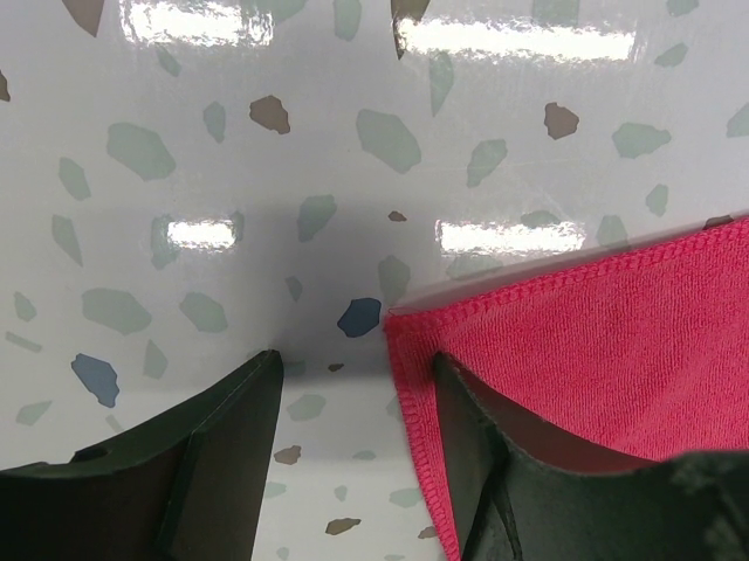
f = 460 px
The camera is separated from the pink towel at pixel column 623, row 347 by 0.157 m.
